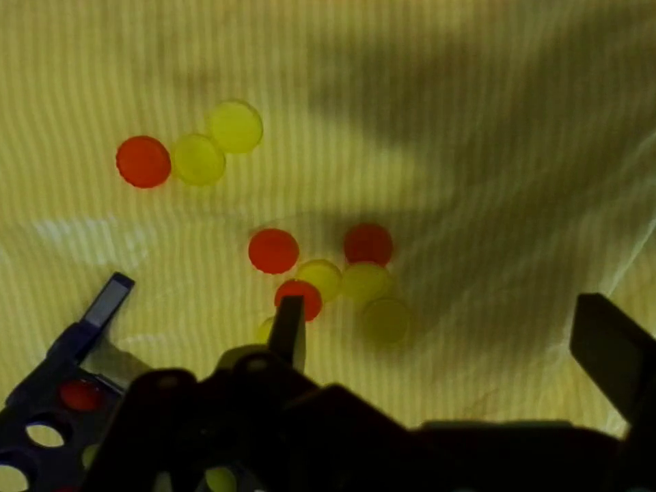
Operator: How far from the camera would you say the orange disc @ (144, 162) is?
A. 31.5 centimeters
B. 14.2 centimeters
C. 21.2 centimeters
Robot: A.
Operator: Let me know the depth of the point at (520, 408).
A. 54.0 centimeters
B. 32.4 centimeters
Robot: B.
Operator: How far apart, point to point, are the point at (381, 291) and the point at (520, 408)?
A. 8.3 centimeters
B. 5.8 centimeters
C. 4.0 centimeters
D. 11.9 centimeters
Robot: D.
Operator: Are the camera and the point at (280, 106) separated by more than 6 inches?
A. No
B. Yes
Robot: B.
